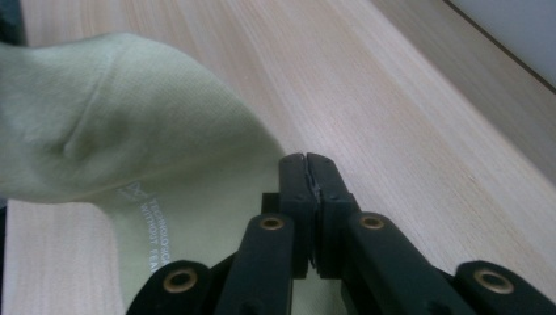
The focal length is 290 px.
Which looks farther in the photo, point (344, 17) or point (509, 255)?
point (344, 17)

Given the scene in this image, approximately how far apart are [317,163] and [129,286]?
0.273 ft

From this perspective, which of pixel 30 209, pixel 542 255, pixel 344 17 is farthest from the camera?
pixel 344 17

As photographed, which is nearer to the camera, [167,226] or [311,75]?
[167,226]

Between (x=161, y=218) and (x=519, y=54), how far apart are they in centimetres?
16.9

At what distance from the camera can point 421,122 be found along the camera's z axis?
124 millimetres

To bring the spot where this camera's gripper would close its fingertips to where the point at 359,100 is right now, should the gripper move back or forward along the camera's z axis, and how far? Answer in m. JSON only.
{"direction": "forward", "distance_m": 0.021}

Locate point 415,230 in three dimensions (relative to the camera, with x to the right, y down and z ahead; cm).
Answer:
(5.1, 2.7, 10.6)

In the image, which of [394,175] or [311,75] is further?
[311,75]

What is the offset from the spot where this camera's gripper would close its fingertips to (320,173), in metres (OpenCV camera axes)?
(0.003, -0.002, -0.032)

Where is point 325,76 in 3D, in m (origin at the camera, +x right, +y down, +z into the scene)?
(0.024, -0.040, 0.142)

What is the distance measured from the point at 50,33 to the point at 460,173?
0.816ft

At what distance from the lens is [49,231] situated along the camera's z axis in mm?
124

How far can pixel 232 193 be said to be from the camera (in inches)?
4.24

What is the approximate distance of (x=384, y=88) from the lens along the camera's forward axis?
0.442 ft

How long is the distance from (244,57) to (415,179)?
105 mm

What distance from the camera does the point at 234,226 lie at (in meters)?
0.104

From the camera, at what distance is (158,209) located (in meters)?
0.109

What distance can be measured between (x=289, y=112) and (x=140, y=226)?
8.0 centimetres

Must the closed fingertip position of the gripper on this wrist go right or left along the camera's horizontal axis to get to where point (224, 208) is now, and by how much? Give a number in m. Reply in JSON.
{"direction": "left", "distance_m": 0.028}

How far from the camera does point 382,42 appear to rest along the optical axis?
0.483 ft

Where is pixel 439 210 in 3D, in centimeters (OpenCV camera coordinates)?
(6.2, 2.0, 10.8)

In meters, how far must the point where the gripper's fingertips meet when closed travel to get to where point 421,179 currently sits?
0.049

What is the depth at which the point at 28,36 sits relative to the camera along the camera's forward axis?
18.6cm

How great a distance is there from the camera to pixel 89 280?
0.113 m

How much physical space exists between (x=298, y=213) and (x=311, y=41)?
115 mm

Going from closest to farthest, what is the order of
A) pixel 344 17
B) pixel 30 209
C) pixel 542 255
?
pixel 542 255 → pixel 30 209 → pixel 344 17
